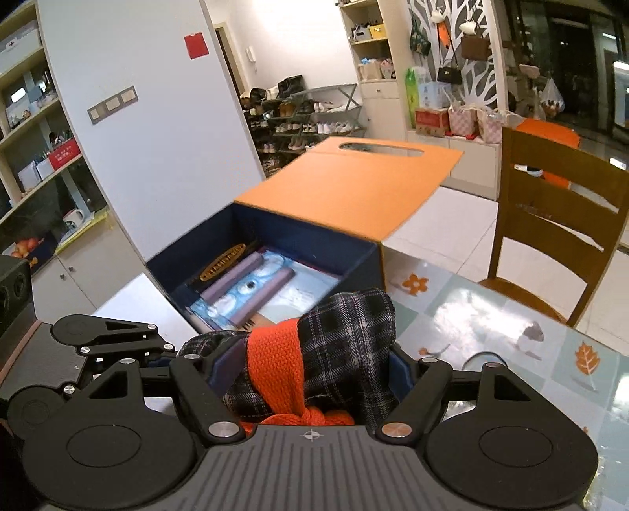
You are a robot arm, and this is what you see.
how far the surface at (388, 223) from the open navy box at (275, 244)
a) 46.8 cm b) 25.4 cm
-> b
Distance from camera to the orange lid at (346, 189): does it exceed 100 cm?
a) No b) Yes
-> a
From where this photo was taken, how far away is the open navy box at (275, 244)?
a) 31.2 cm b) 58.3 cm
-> b
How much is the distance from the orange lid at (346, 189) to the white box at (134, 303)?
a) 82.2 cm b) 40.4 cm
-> b
